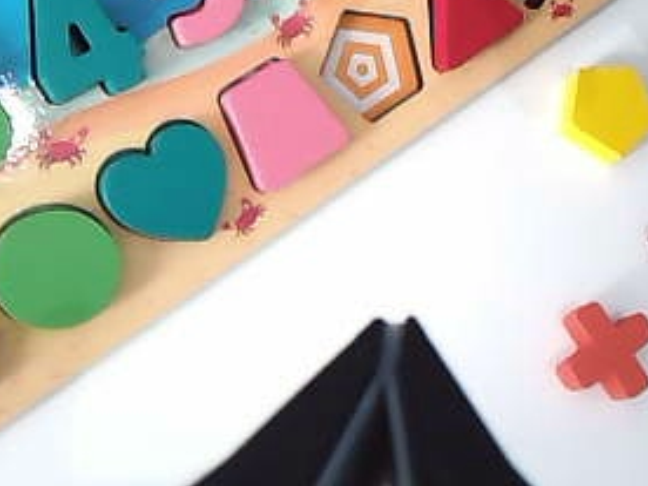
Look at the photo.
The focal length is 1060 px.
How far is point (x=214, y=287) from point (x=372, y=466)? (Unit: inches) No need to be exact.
8 inches
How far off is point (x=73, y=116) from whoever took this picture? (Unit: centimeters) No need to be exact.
31 centimeters
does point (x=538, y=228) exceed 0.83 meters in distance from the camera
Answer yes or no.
No
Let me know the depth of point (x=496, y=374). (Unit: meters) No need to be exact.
0.35 meters
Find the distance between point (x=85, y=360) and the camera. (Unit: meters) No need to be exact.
0.32 meters
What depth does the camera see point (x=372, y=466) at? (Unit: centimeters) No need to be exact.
12 centimeters
